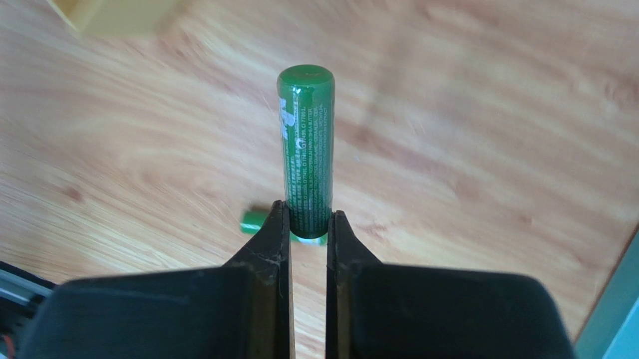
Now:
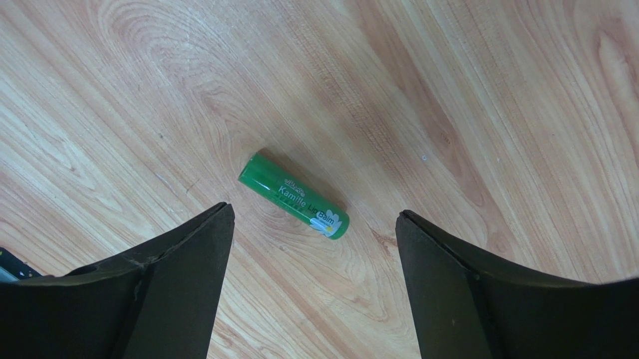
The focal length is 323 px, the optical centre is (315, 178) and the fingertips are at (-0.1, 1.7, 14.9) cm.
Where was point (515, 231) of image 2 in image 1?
[474, 173]
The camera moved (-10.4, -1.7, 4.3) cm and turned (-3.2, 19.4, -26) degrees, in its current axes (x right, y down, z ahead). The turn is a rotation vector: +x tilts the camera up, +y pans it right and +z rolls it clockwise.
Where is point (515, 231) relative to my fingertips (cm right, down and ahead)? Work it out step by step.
Match in image 1: (474, 173)
Lens distortion: small
Corrected for the turn = (474, 173) rotated by (3.2, -19.4, 26) degrees = (348, 197)
Disparity in x = 348 - 515 = -167 px
Pixels from centre = 348 - 315 = 33 px
Depth = (focal length * move right - pixels from centre * move ahead) / disparity = (323 * (-10.4) - 33 * 4.3) / (-167) = (-3359.2 - 141.9) / (-167) = -3501.1 / (-167) = 21.0 cm
Right of the camera ≈ 13.2 cm
Down from the camera ≈ 3.5 cm
Offset = (right, down, depth) - fingertips = (13.2, 3.5, 21.0) - (-0.1, 1.7, 14.9) = (13.3, 1.8, 6.1) cm
Between the fingers? no
